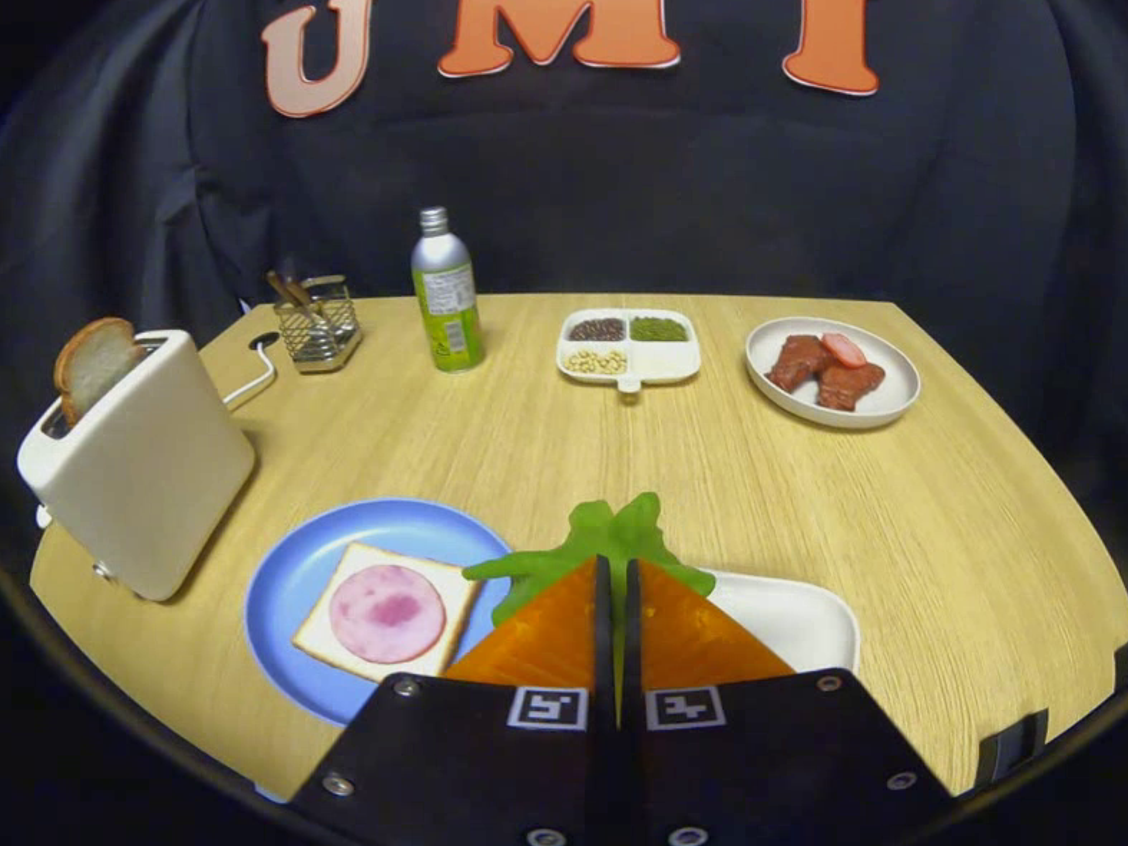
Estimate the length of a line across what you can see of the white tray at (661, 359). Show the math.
Actual span ≈ 15.8 cm
Edge pixels: (556, 350), (700, 350)
Apparent span = 700 - 556 = 144 px
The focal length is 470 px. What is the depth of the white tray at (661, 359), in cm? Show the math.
Distance from the camera = focal length × actual span / apparent span = 470 × 15.8 / 144 = 51.6 cm
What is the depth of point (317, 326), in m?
0.464
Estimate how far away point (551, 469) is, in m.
0.368
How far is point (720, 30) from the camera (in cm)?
47.3
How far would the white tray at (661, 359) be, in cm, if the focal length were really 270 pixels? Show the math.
Distance from the camera = focal length × actual span / apparent span = 270 × 15.8 / 144 = 29.6 cm
